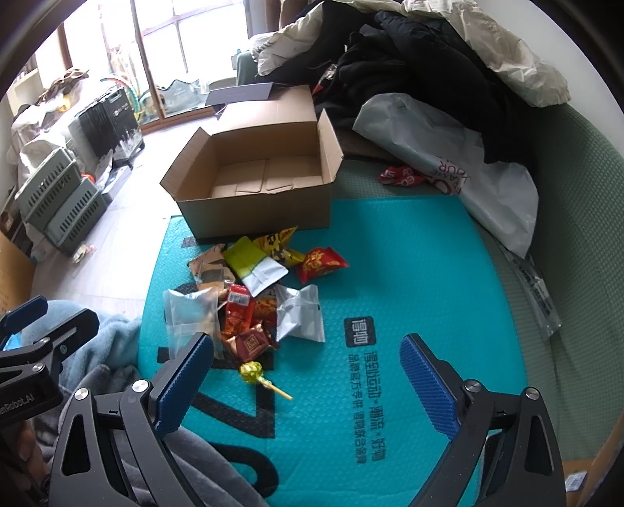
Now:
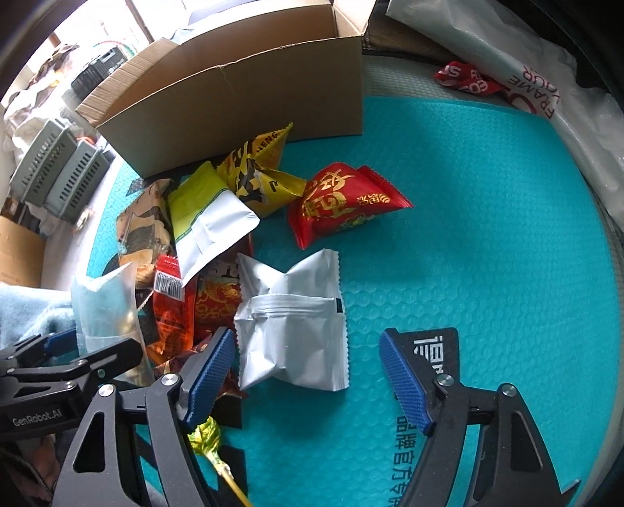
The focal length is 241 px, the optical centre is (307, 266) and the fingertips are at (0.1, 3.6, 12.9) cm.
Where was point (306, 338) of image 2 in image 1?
[308, 316]
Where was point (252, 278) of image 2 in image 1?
[284, 293]
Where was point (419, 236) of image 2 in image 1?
[354, 278]
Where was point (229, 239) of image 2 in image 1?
[275, 278]
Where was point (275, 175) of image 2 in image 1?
[291, 252]
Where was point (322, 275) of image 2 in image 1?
[311, 294]
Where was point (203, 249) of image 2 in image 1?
[262, 282]
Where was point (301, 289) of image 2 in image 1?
[305, 298]
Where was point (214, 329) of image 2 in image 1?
[261, 319]
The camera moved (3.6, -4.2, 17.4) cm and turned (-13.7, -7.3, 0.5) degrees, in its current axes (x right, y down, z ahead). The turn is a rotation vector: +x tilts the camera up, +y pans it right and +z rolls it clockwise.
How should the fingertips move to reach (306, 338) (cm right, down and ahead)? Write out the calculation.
In image 1: (308, 316)
Lens distortion: small
With the camera's turn undone = (308, 316) rotated by (13.7, 7.3, -0.5) degrees = (339, 258)
Shift in y = 258 - 338 = -80 px
Pixels from centre = 258 - 266 = -8 px
Depth = (focal length * move down - pixels from centre * move ahead) / shift = (241 * (-4.2) - (-8) * 17.4) / (-80) = (-1012.2 - (-139.2)) / (-80) = -873 / (-80) = 10.9 cm
Right of the camera = (x - centre x) * depth / focal length = (306 - 307) * 10.9 / 241 = 0.0 cm
Down from the camera = (y - centre y) * depth / focal length = (338 - 266) * 10.9 / 241 = 3.3 cm
From the fingertips = (right, down, depth) - fingertips = (0.0, 3.3, 10.9) - (0.1, 3.6, 12.9) = (-0.1, -0.3, -2.0) cm
Between the fingers? yes
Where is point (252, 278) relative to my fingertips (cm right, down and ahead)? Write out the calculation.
In image 1: (284, 293)
Lens distortion: small
With the camera's turn undone = (284, 293) rotated by (13.7, 7.3, -0.5) degrees = (315, 235)
Shift in x = 315 - 252 = 63 px
Pixels from centre = 315 - 307 = 8 px
Depth = (focal length * move right - pixels from centre * move ahead) / shift = (241 * 3.6 - 8 * 17.4) / 63 = (867.6 - 139.2) / 63 = 728.4 / 63 = 11.6 cm
Right of the camera = (x - centre x) * depth / focal length = (252 - 307) * 11.6 / 241 = -2.6 cm
Down from the camera = (y - centre y) * depth / focal length = (278 - 266) * 11.6 / 241 = 0.6 cm
From the fingertips = (right, down, depth) - fingertips = (-2.6, 0.6, 11.6) - (0.1, 3.6, 12.9) = (-2.7, -3.0, -1.3) cm
Between the fingers? no
